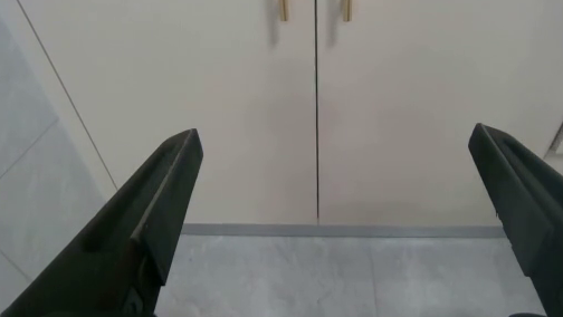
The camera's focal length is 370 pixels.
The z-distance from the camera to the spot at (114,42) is 53.3 centimetres.
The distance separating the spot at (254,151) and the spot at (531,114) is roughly 46.6 centimetres.
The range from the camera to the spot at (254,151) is 64.6 centimetres.
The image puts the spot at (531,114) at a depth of 54.9 centimetres.
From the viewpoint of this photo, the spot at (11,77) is 54.2 centimetres away.
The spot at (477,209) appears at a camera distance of 70.1 centimetres.
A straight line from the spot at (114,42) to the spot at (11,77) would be 15.6 centimetres long.
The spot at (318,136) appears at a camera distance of 61.6 centimetres.
